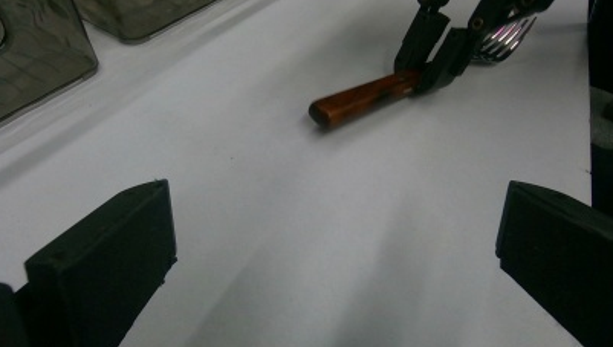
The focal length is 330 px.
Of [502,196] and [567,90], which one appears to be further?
[567,90]

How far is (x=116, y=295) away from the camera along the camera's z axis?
0.06m

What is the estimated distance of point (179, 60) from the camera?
0.20 metres

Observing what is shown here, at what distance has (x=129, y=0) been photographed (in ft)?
0.60

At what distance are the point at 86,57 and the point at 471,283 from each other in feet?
0.71

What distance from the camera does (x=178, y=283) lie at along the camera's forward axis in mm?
121

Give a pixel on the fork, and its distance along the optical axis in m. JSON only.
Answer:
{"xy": [364, 101], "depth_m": 0.182}

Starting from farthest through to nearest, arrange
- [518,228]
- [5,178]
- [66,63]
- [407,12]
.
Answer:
[407,12] → [66,63] → [5,178] → [518,228]

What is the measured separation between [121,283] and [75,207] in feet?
0.30

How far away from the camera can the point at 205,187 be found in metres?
0.15

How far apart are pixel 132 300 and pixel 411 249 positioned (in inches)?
4.34

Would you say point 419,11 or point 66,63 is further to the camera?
point 419,11

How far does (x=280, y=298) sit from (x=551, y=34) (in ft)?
1.05

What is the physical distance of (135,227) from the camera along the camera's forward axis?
0.220 feet

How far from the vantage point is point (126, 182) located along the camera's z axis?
0.472 ft

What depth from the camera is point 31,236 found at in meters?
0.12

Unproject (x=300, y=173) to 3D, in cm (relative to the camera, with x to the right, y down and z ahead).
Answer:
(-0.3, 0.0, 15.9)

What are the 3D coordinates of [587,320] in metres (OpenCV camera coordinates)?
(0.054, 0.028, 0.064)
